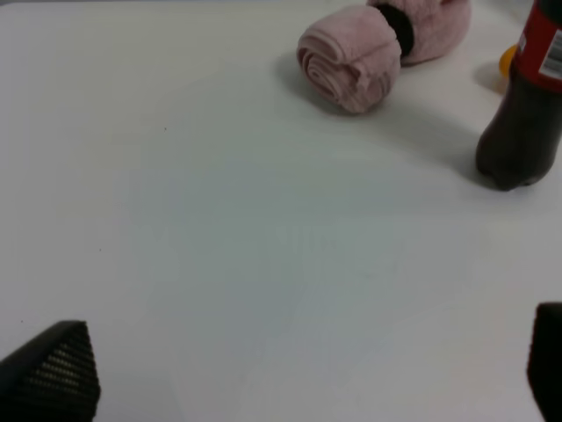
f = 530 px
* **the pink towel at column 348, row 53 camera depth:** 0.458 meters
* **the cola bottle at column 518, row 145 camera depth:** 0.421 meters
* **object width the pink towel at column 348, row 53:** 0.086 meters
